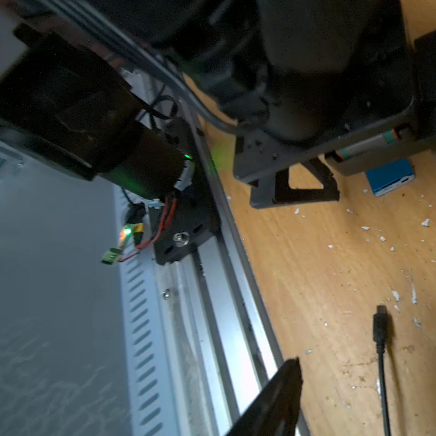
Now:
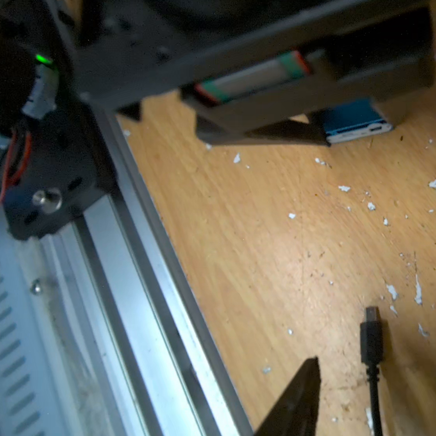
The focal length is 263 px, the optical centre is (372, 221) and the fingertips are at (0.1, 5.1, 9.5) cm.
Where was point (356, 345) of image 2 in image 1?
[370, 332]
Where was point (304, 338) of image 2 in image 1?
[335, 328]
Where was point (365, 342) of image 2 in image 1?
[375, 329]
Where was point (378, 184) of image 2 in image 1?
[387, 224]
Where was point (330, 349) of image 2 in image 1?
[353, 336]
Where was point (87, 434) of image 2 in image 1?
[186, 394]
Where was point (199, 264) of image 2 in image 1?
[268, 279]
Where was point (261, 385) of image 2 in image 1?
[304, 362]
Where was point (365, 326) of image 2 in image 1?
[375, 317]
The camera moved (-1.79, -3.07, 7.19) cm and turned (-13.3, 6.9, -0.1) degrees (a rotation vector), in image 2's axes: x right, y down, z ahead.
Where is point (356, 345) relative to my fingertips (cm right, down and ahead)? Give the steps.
Match in image 1: (370, 332)
Lens distortion: small
Corrected for the turn = (370, 332) rotated by (13.3, -6.9, 0.1) degrees = (339, 266)
Parallax in y = 266 - 345 = -79 px
Pixels from centre = 266 - 221 = 45 px
Depth = (focal length · move down - pixels from centre · move ahead) / parallax = (263 · (-3.07) - 45 · 7.19) / (-79) = (-807.41 - 323.55) / (-79) = -1130.96 / (-79) = 14.3 cm
Right of the camera ≈ -0.9 cm
Down from the camera ≈ 6.3 cm
Offset = (right, down, depth) - fingertips = (-0.9, 6.3, 14.3) - (0.1, 5.1, 9.5) = (-1.0, 1.2, 4.8) cm
Would closing now pinch that exact spot? no
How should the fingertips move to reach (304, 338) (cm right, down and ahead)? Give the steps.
Match in image 1: (335, 328)
Lens distortion: small
Corrected for the turn = (335, 328) rotated by (13.3, -6.9, 0.1) degrees = (305, 263)
Parallax in y = 263 - 338 = -75 px
Pixels from centre = 263 - 221 = 42 px
Depth = (focal length · move down - pixels from centre · move ahead) / parallax = (263 · (-3.07) - 42 · 7.19) / (-75) = (-807.41 - 301.98) / (-75) = -1109.39 / (-75) = 14.8 cm
Right of the camera ≈ -3.9 cm
Down from the camera ≈ 6.2 cm
Offset = (right, down, depth) - fingertips = (-3.9, 6.2, 14.8) - (0.1, 5.1, 9.5) = (-4.0, 1.1, 5.3) cm
Would closing now pinch that exact spot? no
